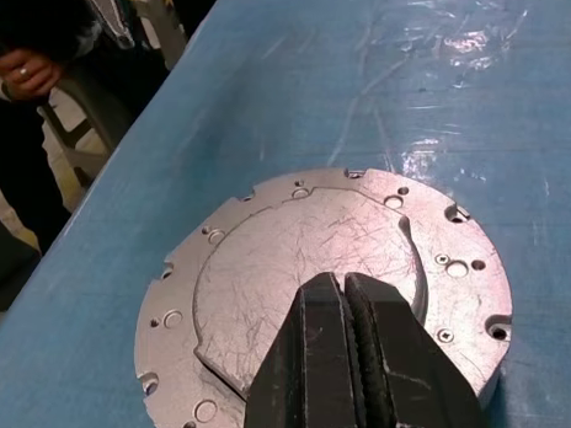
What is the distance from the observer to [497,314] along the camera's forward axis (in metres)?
0.11

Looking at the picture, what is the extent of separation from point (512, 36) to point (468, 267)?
19.0 centimetres

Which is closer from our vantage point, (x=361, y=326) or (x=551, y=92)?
(x=361, y=326)

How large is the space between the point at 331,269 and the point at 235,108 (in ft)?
0.56

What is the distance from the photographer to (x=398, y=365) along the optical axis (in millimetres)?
65

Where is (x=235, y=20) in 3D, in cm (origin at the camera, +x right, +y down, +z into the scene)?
(-3.5, -13.7, 34.7)

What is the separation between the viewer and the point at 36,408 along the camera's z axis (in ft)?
0.55

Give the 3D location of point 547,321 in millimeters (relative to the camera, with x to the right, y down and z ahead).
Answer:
(82, 34, 148)

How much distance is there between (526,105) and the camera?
0.22m

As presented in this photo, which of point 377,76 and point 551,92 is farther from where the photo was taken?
point 377,76

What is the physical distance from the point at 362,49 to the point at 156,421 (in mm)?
235

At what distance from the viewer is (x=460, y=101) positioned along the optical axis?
0.756 ft

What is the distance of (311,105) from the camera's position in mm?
255

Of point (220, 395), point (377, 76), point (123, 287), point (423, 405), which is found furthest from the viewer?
point (377, 76)

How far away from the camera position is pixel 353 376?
64mm

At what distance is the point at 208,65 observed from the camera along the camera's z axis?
0.31 metres

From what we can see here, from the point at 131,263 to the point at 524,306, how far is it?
0.15m

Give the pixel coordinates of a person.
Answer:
(7, 64)
